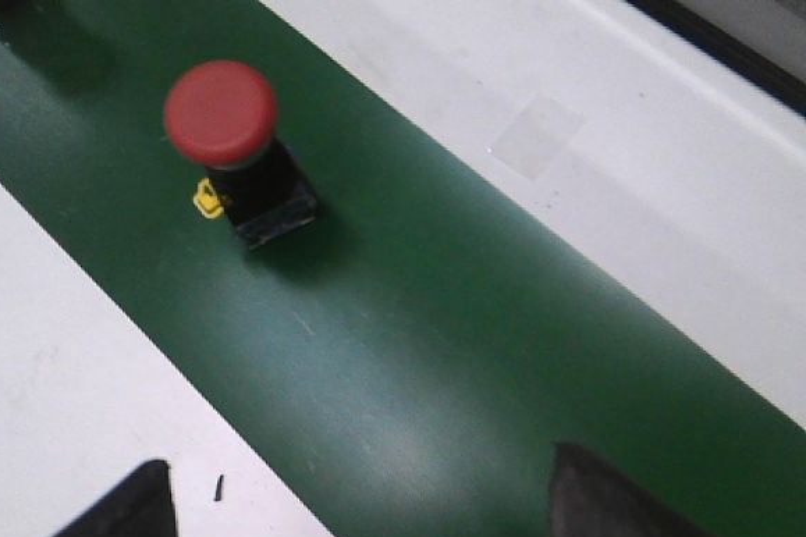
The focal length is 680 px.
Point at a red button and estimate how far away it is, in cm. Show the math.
Position in the image: (223, 103)
Endpoints: (164, 114), (276, 114)
Size in pixels = 276 - 164 = 112 px
Actual size ≈ 3.4 cm
Distance = focal length * actual size / size in pixels = 680 * 3.4 / 112 = 20.6 cm
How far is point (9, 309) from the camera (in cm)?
37.2
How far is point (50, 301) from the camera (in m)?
0.371
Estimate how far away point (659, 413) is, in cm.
25.4
